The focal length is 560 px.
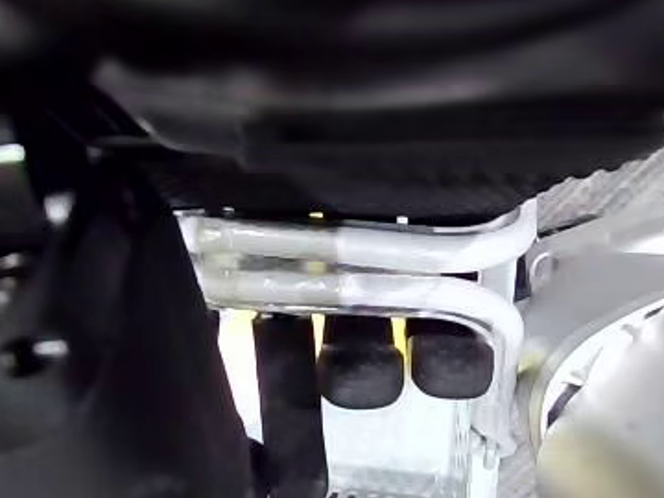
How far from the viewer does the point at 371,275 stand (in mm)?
91

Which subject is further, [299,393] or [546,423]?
[546,423]

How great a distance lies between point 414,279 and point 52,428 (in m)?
0.058

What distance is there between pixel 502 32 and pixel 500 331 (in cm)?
6.2

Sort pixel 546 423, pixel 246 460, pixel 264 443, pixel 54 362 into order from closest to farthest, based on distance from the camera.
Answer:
pixel 54 362 < pixel 246 460 < pixel 264 443 < pixel 546 423

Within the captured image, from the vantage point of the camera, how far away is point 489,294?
0.307 feet

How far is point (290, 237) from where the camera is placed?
89 mm

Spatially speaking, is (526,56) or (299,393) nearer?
(526,56)

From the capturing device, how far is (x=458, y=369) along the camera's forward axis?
10.3 cm

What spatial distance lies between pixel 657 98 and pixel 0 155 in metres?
0.058

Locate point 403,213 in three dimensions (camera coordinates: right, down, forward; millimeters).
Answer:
(10, -5, 81)

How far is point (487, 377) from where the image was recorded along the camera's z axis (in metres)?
0.105

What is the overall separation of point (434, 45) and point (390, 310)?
0.053 meters

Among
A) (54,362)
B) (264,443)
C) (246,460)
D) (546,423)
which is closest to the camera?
(54,362)

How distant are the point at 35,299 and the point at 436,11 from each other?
0.129 ft

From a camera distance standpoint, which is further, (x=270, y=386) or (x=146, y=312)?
(x=270, y=386)

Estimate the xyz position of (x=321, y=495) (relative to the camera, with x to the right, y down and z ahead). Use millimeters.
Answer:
(-2, 49, 107)

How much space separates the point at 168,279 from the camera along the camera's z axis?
6.0 centimetres

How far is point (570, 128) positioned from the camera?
5.5 cm

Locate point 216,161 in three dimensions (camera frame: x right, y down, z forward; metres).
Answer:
(-0.013, -0.010, 0.067)

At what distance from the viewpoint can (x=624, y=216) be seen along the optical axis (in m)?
0.610

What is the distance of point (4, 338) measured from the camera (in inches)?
1.70

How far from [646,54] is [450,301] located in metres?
0.051
